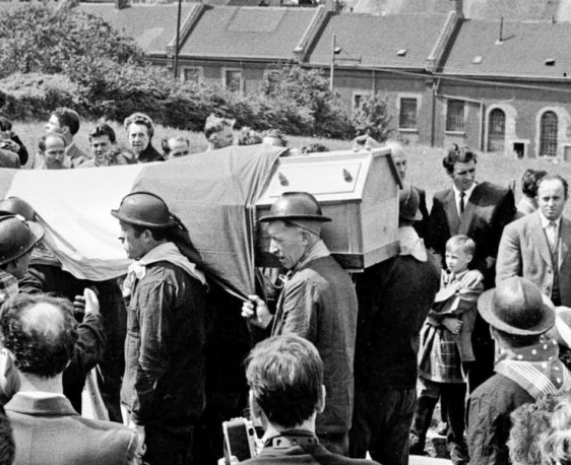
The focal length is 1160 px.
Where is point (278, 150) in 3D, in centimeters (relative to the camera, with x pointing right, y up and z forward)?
(-3, 42, 592)

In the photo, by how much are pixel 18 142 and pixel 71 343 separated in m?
6.57

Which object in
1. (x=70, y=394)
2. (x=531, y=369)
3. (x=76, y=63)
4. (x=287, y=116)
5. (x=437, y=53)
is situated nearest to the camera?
(x=531, y=369)

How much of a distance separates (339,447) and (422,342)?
93.4 inches

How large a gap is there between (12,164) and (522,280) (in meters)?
5.05

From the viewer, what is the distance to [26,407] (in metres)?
3.51

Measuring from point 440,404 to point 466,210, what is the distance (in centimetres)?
138

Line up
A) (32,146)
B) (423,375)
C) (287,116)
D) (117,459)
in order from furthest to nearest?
1. (287,116)
2. (32,146)
3. (423,375)
4. (117,459)

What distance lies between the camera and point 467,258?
7610 mm

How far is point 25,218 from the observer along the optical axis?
6.10 m

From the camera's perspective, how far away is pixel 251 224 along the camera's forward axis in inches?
222

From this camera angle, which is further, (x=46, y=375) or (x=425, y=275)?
(x=425, y=275)

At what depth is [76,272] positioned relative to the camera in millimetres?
6165

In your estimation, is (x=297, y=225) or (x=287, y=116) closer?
(x=297, y=225)

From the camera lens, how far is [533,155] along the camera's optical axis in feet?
213

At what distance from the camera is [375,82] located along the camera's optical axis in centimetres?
6635

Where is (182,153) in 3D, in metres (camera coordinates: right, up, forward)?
(-0.79, 0.60, 8.84)

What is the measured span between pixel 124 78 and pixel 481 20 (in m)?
36.9

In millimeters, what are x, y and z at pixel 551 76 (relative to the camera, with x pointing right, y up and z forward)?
(14206, 8359, 62572)

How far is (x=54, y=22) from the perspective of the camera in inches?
1931

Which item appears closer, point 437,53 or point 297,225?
point 297,225

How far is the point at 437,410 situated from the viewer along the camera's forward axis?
8526mm

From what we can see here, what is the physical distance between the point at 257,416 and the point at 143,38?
69.5m
